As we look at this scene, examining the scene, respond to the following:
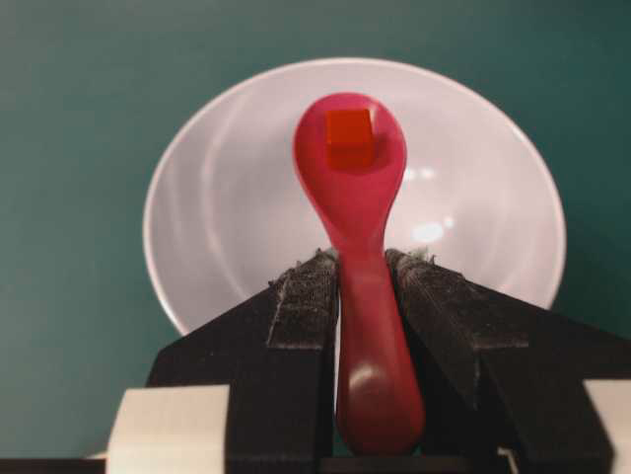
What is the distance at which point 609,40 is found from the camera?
15.37 inches

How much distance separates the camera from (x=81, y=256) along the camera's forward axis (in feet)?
0.998

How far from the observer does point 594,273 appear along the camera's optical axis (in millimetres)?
304

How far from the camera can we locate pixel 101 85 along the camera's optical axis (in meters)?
0.364

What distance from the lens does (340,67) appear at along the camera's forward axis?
28.4 cm

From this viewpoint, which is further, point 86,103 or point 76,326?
point 86,103

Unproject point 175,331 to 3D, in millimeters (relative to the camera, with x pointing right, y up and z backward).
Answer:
(-61, -38, -285)

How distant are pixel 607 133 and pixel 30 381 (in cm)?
31.6

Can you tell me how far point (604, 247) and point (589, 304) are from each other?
0.035m

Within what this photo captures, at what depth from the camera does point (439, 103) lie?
0.922 ft

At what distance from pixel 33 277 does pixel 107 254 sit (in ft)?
0.115

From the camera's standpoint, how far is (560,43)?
1.273ft

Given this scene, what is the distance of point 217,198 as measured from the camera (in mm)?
276

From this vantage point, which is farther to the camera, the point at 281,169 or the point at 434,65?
the point at 434,65

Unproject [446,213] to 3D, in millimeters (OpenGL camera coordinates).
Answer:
(61, 15, -291)

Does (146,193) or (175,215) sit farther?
(146,193)

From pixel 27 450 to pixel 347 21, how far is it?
29.4cm
